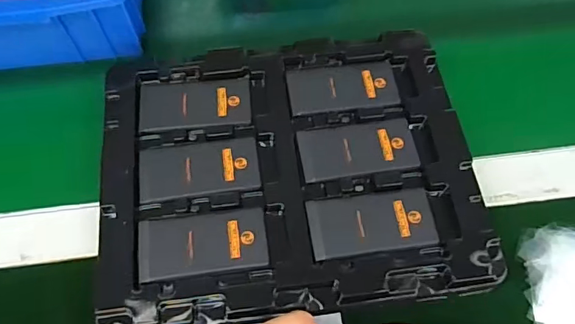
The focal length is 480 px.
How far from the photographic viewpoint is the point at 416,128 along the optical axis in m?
0.382

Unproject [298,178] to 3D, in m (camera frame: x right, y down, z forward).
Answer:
(0.008, 0.012, 0.360)

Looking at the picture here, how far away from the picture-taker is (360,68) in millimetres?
407

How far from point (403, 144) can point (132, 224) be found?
212 mm

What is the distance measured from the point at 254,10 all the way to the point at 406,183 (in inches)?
9.67

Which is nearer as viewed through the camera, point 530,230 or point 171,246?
point 171,246

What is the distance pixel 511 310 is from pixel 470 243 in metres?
0.065

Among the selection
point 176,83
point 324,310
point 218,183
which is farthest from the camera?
point 176,83

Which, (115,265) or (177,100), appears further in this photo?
(177,100)

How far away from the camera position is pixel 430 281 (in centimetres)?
33.1

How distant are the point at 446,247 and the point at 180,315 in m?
0.189

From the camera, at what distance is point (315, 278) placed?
32.7 cm

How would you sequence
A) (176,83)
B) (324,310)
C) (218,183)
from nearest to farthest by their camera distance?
(324,310), (218,183), (176,83)

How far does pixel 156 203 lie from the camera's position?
13.89 inches

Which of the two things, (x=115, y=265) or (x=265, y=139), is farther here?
(x=265, y=139)

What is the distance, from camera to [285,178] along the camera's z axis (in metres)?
0.359

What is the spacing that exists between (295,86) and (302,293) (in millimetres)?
169

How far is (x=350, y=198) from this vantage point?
35.5 cm

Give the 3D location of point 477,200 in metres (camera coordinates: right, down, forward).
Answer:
(0.144, 0.029, 0.362)

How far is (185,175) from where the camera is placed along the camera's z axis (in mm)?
363

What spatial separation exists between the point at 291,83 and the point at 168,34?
0.479 ft

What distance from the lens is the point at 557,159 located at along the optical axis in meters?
0.399

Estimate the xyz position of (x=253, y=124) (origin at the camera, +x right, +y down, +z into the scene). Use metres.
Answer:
(-0.027, -0.030, 0.383)
